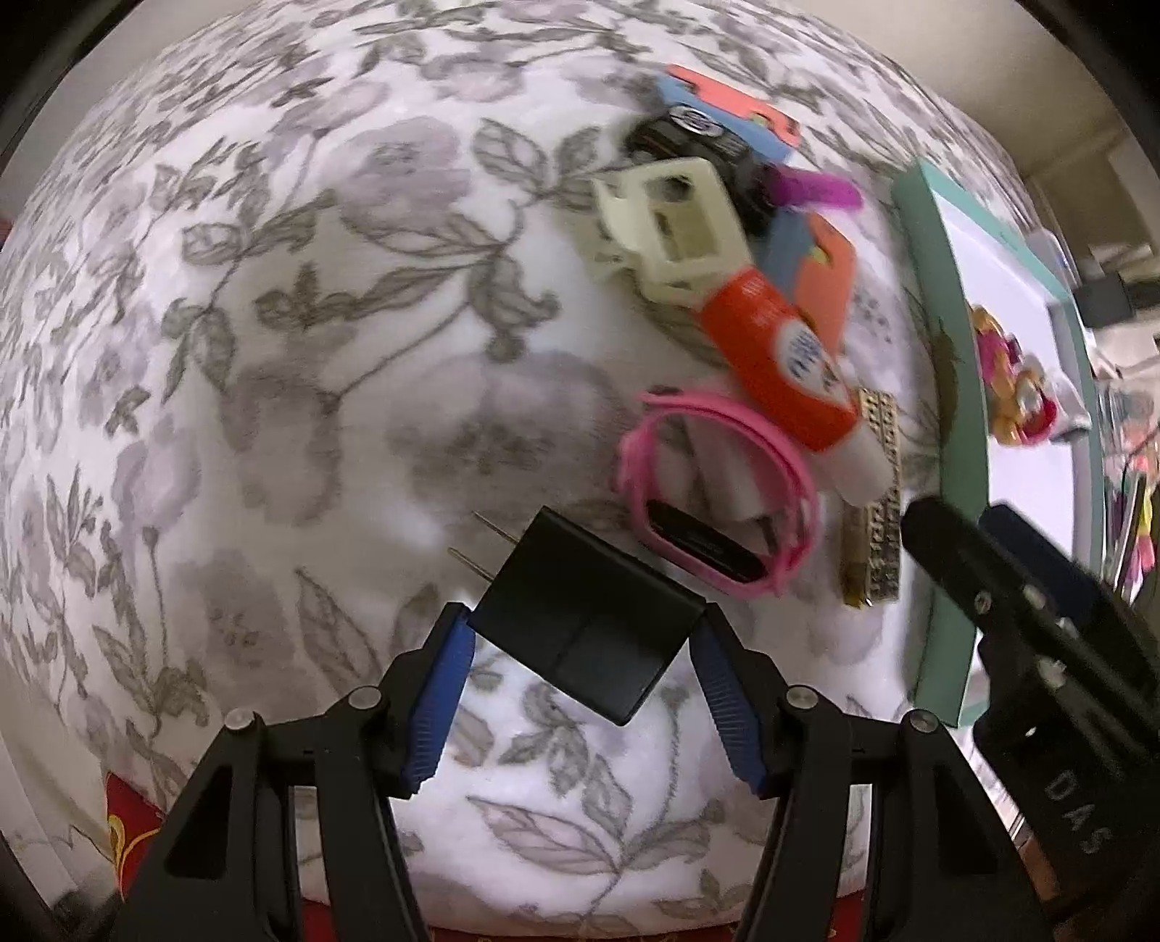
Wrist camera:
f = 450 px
Pick the item nearer the photo's left edge: the black plug adapter at [581, 613] or the orange-and-white glue tube at [759, 332]?
The black plug adapter.

If a robot correctly reported which side of the orange-and-white glue tube at [759, 332] the black plug adapter at [581, 613] is on, what did it report, left or right?
Left.

